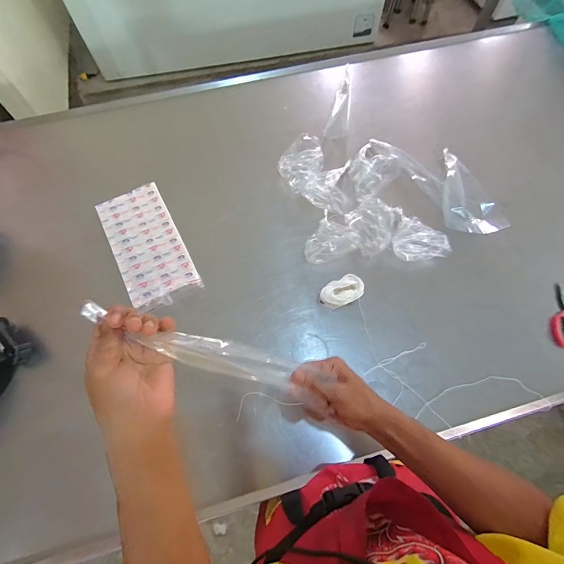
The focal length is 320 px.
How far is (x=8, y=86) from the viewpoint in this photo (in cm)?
145.7

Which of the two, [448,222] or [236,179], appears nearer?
[448,222]

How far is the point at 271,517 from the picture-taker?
0.529 metres

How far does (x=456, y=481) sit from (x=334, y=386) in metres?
0.173

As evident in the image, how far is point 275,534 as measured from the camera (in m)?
0.484

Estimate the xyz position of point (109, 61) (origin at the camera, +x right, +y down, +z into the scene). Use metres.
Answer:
(-1.101, -1.406, 2.020)

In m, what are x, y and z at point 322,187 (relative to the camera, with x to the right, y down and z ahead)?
(0.097, -0.228, 0.766)

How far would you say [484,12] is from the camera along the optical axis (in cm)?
159.5

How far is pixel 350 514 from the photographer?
13.84 inches

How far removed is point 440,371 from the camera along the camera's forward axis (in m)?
0.646

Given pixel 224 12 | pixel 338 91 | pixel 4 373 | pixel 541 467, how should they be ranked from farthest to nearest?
pixel 224 12
pixel 541 467
pixel 338 91
pixel 4 373

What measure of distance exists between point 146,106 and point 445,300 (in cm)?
99.6

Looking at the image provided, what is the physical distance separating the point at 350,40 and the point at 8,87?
2.031m

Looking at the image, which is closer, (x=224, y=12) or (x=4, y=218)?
(x=4, y=218)

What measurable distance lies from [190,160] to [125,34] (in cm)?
162.6

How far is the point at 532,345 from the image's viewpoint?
2.209 ft

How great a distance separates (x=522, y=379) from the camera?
2.063 feet

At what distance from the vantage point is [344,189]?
802 millimetres

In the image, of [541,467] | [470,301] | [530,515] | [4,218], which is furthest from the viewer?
[541,467]

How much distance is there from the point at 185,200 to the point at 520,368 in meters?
0.982

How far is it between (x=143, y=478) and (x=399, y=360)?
1.678ft

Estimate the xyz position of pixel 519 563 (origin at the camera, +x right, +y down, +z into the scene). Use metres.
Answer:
(0.216, 0.257, 0.289)

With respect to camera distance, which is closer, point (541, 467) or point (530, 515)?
point (530, 515)
